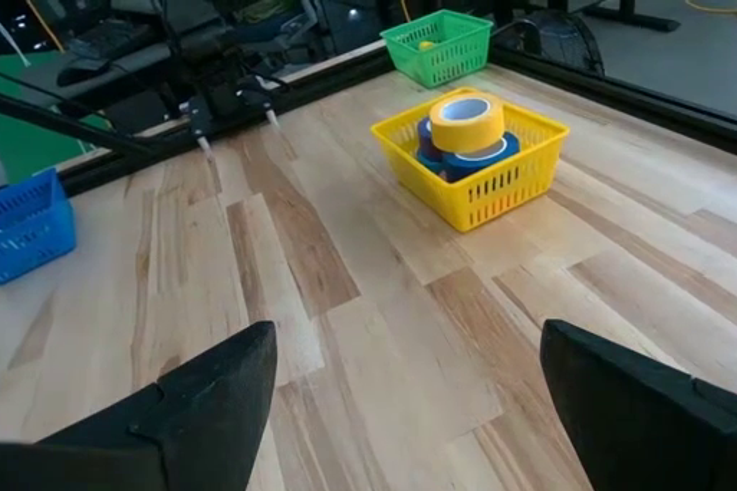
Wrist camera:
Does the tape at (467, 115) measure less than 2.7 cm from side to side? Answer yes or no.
No
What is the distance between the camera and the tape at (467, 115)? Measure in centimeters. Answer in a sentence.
The camera sees the tape at (467, 115) at a depth of 39.0 cm.
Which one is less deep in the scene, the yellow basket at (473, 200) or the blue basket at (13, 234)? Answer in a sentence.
Between the yellow basket at (473, 200) and the blue basket at (13, 234), the one more in the foreground is the yellow basket.
